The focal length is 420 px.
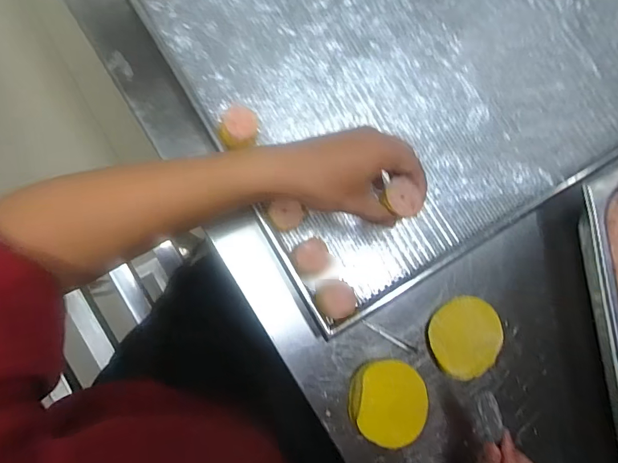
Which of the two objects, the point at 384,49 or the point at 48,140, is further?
the point at 48,140

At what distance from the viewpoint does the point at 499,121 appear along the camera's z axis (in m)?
0.476

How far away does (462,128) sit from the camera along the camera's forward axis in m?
0.472

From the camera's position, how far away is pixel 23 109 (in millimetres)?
1596

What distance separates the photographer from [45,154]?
64.64 inches

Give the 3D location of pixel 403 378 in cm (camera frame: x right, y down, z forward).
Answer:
(9.5, 14.7, 42.4)

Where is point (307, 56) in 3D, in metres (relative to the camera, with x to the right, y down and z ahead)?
(-0.002, -0.192, 0.464)

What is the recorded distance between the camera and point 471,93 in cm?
47.2

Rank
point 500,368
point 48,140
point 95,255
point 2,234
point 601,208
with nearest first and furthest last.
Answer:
point 2,234 < point 95,255 < point 601,208 < point 500,368 < point 48,140

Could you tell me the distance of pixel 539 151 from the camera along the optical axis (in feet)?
1.555

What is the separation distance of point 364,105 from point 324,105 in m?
0.045

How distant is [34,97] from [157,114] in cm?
145.7

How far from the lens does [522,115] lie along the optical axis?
18.92 inches

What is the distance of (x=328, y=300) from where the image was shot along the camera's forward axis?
41.2cm

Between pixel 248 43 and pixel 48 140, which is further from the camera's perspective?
pixel 48 140

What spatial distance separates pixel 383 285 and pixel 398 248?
0.042 metres

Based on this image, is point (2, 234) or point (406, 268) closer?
point (2, 234)

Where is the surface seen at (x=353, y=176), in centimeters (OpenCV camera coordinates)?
(3.5, -4.4, 33.7)

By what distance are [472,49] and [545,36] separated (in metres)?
0.093

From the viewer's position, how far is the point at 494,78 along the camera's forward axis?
47.9 cm

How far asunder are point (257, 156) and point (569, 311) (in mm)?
390

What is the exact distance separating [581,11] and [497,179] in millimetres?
232

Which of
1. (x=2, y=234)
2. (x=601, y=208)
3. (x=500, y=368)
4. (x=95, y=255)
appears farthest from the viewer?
(x=500, y=368)
